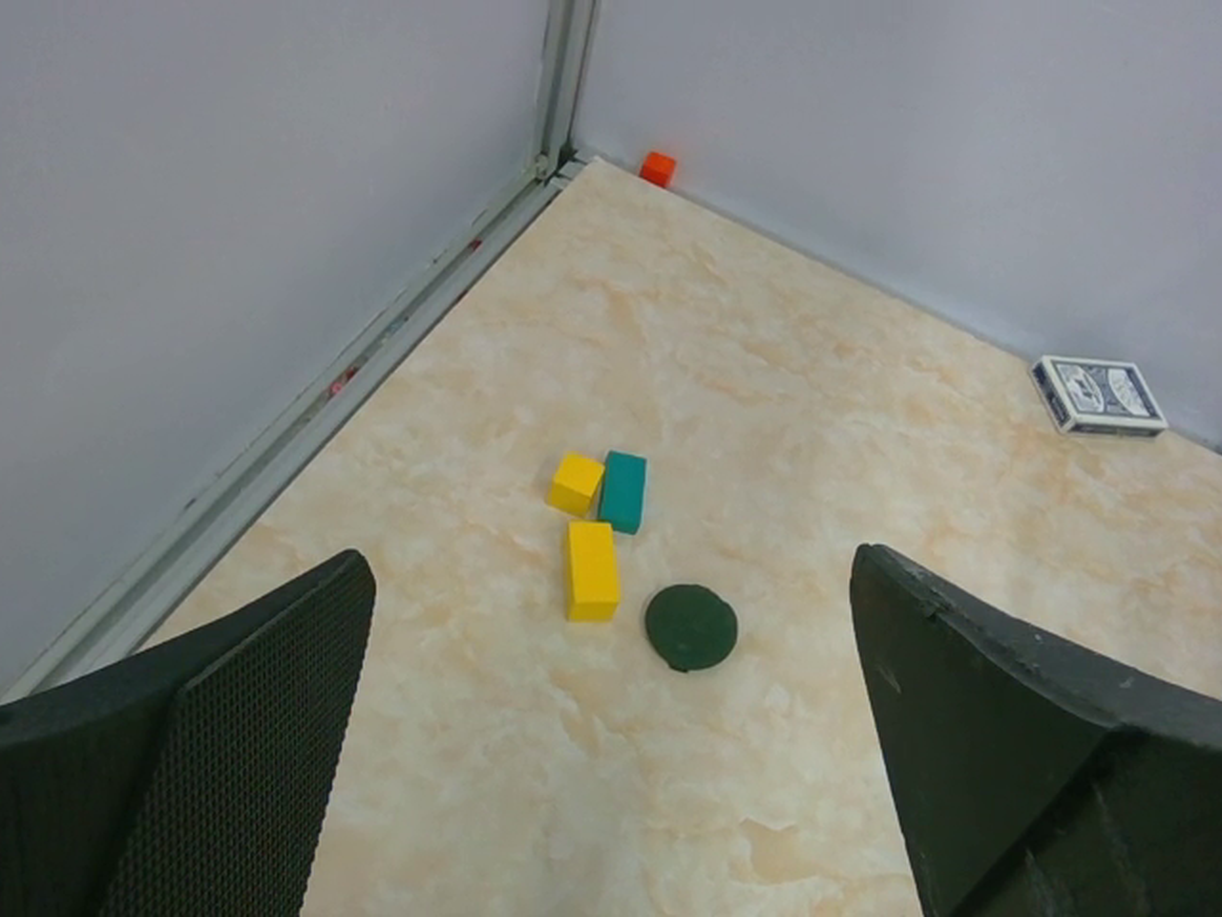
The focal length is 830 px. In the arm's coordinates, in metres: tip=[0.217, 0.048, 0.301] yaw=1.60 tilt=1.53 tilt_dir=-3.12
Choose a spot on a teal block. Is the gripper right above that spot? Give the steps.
Teal block: pixel (623, 467)
Going straight down, the gripper lands at: (475, 883)
Gap right in the picture ≈ 0.067 m
Gap up in the picture ≈ 0.233 m
Picture right, in the arm's axes = (cos(yaw), sin(yaw)) = (cos(1.60), sin(1.60)) = (-0.029, 1.000)
Picture up, in the arm's axes = (-sin(yaw), cos(yaw)) = (-1.000, -0.029)
Move = gap right × picture right + gap up × picture up = 0.067 × (-0.029, 1.000) + 0.233 × (-1.000, -0.029) = (-0.235, 0.060) m
Goal = tip + move = (0.217, 0.048) + (-0.235, 0.060) = (-0.018, 0.108) m
Distance to move = √((-0.235)² + 0.060²) = 0.243 m
Lined up (within 0.02 m)? 0.243 ≥ 0.02, so no
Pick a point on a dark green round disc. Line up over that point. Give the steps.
Dark green round disc: pixel (690, 621)
Going straight down, the gripper lands at: (475, 883)
Gap right in the picture ≈ 0.107 m
Gap up in the picture ≈ 0.136 m
Picture right, in the arm's axes = (cos(yaw), sin(yaw)) = (cos(1.60), sin(1.60)) = (-0.029, 1.000)
Picture up, in the arm's axes = (-sin(yaw), cos(yaw)) = (-1.000, -0.029)
Move = gap right × picture right + gap up × picture up = 0.107 × (-0.029, 1.000) + 0.136 × (-1.000, -0.029) = (-0.139, 0.103) m
Goal = tip + move = (0.217, 0.048) + (-0.139, 0.103) = (0.078, 0.151) m
Distance to move = √((-0.139)² + 0.103²) = 0.173 m
Lined up before moving (within 0.02 m)? 0.173 ≥ 0.02, so no
